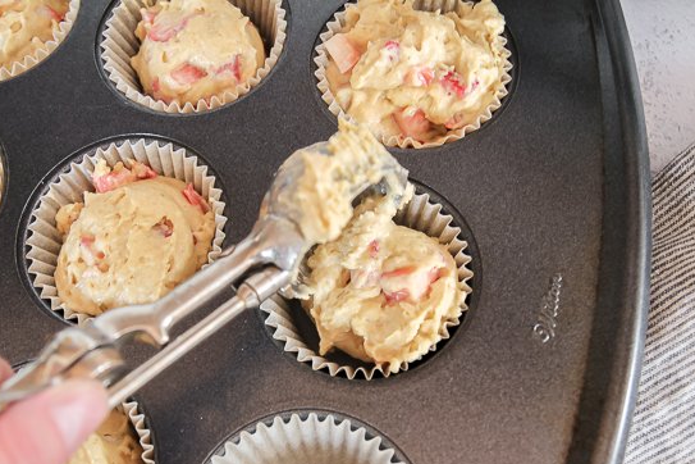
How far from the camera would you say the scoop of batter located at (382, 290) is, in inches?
approx. 13.7 in
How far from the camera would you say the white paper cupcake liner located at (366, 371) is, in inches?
approx. 13.8 in
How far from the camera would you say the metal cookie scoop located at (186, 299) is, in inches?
approx. 11.0 in
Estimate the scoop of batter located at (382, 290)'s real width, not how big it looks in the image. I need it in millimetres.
approx. 50 mm
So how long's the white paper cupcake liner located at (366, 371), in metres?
approx. 0.069 m
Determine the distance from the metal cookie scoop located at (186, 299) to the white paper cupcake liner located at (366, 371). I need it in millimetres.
approx. 89 mm
